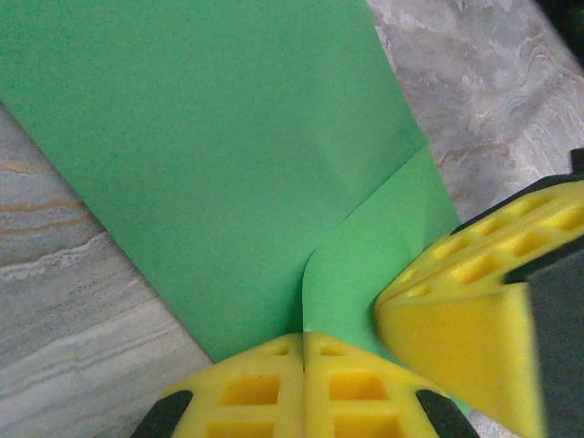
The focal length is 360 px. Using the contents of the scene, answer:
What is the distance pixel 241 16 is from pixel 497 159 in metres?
0.122

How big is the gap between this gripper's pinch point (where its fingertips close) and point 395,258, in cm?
4.3

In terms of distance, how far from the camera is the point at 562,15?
0.191 meters

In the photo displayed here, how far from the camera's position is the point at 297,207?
96mm

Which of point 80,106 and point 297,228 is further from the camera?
point 297,228

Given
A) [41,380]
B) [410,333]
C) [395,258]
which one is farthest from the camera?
[395,258]

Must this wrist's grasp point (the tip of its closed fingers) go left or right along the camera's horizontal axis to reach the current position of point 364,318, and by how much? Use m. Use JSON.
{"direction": "right", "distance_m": 0.018}

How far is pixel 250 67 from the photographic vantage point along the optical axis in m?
0.090

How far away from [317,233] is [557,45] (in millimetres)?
189

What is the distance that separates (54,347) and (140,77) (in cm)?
5.6

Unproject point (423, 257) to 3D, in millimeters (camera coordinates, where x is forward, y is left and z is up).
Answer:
(112, -40, -12)

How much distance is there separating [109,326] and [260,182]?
1.82 inches

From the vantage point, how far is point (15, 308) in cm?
6.3

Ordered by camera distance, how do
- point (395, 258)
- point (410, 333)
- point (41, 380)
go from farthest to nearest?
point (395, 258)
point (410, 333)
point (41, 380)

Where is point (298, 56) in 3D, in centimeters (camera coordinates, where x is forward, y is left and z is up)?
(9.8, -0.1, 4.5)

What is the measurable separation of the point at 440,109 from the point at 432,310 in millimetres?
82

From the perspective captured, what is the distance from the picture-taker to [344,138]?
106 mm

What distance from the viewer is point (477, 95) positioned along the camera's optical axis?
0.146m

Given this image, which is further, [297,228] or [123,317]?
[297,228]

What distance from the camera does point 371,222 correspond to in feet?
0.361

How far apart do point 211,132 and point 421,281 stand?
0.066m

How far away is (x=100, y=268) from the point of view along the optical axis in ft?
0.232

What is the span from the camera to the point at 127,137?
7.4 cm

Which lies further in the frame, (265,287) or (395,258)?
(395,258)

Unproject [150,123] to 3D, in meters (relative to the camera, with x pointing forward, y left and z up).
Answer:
(0.076, 0.031, 0.021)

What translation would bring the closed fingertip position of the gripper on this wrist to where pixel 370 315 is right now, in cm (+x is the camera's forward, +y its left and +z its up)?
(1.2, -2.0, 0.7)

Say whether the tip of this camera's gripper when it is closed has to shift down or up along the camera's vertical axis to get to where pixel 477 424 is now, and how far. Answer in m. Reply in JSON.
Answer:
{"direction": "down", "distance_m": 0.047}
